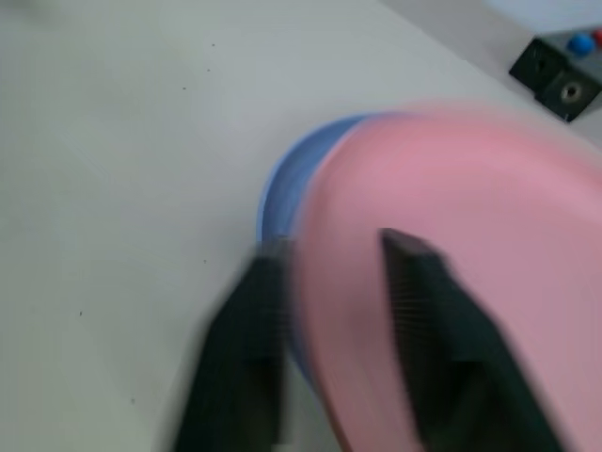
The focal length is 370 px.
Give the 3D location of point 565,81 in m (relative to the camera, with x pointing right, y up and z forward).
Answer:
(0.254, 0.136, 0.344)

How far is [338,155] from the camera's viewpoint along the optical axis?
13.9 centimetres

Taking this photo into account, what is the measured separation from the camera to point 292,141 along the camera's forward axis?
8.61 inches

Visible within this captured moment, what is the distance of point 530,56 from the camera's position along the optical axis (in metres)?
0.359

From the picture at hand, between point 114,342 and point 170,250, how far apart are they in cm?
4.4

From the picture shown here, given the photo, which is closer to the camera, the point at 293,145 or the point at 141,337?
the point at 141,337

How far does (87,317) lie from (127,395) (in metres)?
0.034

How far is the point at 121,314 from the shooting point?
141mm

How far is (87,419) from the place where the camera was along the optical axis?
119 mm

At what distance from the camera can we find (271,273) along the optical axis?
0.079 metres

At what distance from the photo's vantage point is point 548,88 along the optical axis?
35.4cm

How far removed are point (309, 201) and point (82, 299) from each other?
3.92 inches

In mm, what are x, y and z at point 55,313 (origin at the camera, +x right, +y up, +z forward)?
(-89, -33, 136)

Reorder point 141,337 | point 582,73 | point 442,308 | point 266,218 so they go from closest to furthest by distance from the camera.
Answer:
point 442,308 → point 141,337 → point 266,218 → point 582,73

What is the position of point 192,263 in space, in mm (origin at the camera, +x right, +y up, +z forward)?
(-45, -16, 160)

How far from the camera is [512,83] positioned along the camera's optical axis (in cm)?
36.9

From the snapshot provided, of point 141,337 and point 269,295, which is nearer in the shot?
point 269,295

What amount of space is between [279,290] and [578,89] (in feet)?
1.317

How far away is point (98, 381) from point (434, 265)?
118mm

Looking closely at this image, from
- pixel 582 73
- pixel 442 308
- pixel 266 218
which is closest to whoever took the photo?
pixel 442 308

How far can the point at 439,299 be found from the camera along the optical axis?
0.069 metres

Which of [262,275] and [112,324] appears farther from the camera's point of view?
[112,324]

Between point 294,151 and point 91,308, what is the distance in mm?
123
